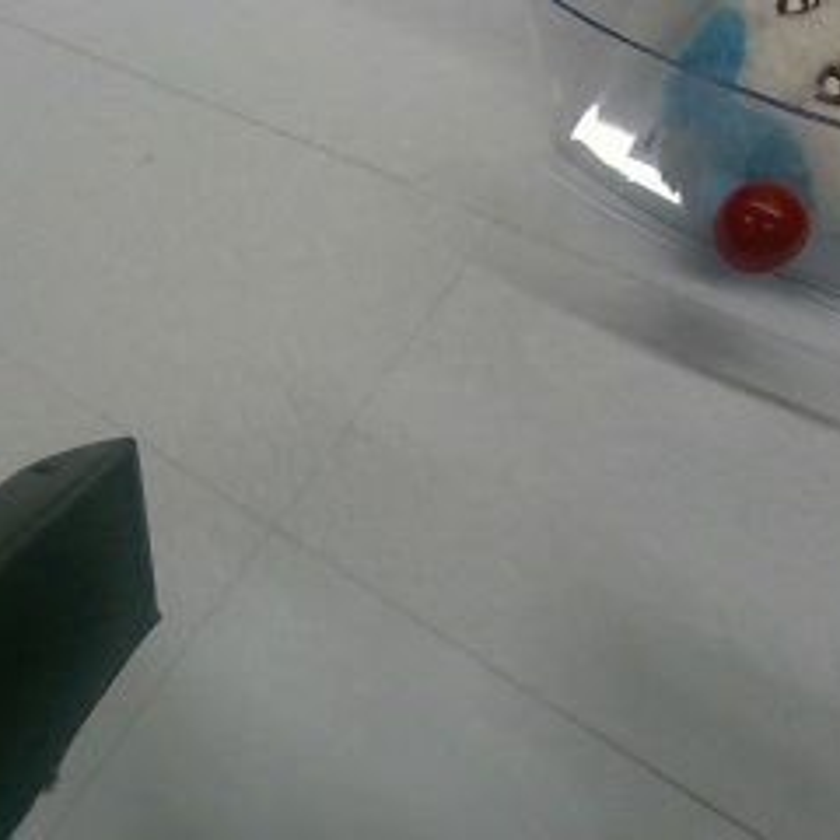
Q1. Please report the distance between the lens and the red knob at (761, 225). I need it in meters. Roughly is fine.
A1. 0.14 meters or so.

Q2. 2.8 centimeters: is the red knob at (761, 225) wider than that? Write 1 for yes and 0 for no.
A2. 0

